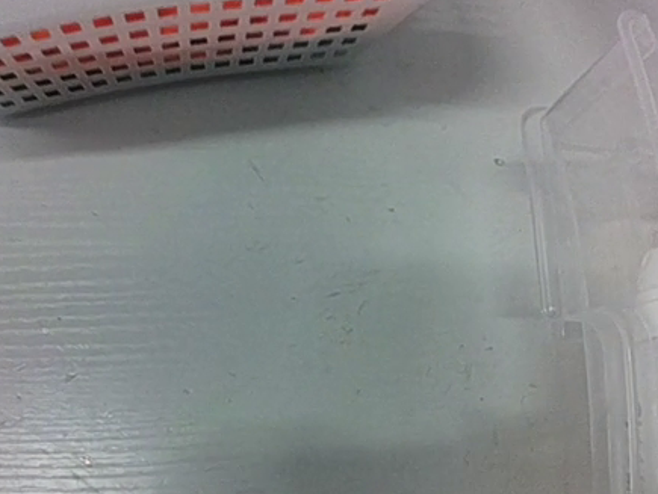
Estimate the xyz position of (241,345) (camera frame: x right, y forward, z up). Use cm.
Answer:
(-3.4, 19.8, -3.8)

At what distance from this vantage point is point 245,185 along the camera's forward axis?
0.717ft

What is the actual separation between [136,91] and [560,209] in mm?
211

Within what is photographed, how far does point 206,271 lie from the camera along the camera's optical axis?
204 millimetres

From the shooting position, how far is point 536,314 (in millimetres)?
226

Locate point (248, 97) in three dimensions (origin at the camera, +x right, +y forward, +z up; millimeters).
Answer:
(-37, 231, 69)

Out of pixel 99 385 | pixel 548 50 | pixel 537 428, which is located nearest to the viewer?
pixel 99 385

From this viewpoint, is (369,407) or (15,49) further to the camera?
(369,407)

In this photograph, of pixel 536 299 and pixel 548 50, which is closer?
pixel 536 299

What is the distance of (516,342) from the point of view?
0.722 feet

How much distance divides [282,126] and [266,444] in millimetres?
137

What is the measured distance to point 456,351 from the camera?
8.40 inches

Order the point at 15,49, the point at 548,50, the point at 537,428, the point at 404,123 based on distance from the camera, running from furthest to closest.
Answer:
1. the point at 548,50
2. the point at 404,123
3. the point at 537,428
4. the point at 15,49

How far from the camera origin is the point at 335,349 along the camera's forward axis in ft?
0.670

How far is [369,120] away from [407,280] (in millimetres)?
78

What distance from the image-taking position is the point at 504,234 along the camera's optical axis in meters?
0.235

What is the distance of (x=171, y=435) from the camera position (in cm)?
18.2

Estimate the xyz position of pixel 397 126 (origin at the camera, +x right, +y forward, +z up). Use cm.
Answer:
(3.2, 24.1, 5.8)

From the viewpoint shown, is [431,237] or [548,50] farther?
[548,50]

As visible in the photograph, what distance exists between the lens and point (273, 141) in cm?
22.7

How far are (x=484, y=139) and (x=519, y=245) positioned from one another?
2.21 inches

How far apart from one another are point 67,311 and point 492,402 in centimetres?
18.1

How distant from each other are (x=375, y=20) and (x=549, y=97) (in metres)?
0.133
